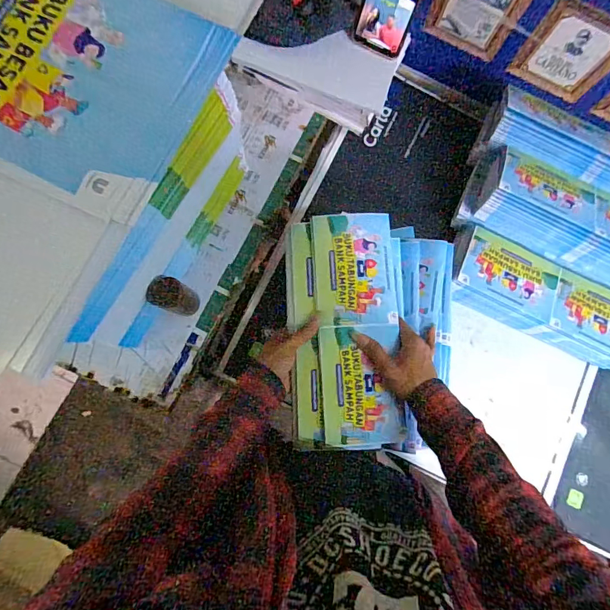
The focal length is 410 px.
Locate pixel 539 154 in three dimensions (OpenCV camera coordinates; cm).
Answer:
(37.1, -23.7, 61.4)

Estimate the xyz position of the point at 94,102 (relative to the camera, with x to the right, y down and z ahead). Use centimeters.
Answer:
(-20.3, -19.7, 40.4)

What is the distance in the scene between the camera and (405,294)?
60.1cm

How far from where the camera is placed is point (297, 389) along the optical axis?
55.1cm

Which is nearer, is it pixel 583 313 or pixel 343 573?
pixel 343 573

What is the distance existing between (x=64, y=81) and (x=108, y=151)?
3.51 inches

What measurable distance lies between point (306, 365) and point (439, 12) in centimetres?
56.3

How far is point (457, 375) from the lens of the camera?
680 millimetres

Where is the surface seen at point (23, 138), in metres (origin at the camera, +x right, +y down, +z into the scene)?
(-0.273, -0.164, 0.411)

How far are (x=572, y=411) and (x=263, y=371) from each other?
1.722ft

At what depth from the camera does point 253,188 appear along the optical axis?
660mm

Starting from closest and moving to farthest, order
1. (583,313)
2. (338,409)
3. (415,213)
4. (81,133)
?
1. (81,133)
2. (338,409)
3. (583,313)
4. (415,213)

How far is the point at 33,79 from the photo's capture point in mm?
415

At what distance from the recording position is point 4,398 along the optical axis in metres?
1.531

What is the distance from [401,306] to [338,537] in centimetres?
33.3

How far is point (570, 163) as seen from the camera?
0.609m

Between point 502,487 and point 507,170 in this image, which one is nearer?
point 502,487

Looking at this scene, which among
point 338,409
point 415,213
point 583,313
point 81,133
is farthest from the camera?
point 415,213

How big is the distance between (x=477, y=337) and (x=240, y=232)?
16.83 inches

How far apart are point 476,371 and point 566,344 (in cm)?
14.5

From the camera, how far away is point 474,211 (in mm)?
639

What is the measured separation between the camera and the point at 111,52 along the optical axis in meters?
0.412

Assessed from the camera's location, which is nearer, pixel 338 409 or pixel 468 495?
pixel 468 495
